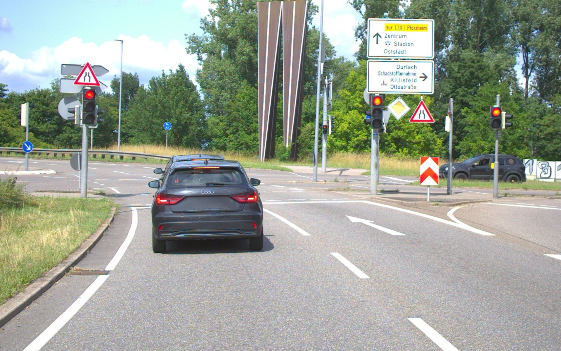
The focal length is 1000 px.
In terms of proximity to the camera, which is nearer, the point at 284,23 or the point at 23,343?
the point at 23,343

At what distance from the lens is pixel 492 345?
8.17 m

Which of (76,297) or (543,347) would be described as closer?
(543,347)

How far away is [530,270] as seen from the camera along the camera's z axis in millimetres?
13446

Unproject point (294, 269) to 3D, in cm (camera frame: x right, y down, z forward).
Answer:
(21, 128, 1325)

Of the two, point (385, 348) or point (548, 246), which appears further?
point (548, 246)

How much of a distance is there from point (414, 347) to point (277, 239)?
32.1 ft

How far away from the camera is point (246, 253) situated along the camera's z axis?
50.1ft

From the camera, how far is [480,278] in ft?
41.0

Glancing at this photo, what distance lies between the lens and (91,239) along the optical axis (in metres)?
16.4

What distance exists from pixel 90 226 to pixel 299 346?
34.7ft

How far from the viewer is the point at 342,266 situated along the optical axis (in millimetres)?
13477

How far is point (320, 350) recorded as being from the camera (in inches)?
310

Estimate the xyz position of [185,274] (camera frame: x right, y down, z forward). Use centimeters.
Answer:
(-120, 131, 1286)

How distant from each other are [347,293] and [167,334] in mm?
3066

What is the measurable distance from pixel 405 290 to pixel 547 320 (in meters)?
2.19

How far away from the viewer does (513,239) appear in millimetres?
18027

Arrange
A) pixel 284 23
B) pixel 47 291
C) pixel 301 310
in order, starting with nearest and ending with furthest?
pixel 301 310
pixel 47 291
pixel 284 23

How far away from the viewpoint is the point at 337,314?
31.4 feet

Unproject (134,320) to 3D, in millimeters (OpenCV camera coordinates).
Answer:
(-1342, 1373, 9302)

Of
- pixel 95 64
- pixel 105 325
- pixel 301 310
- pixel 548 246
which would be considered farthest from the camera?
pixel 95 64

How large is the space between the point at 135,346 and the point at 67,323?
51.4 inches

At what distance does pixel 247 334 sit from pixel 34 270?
13.1 ft
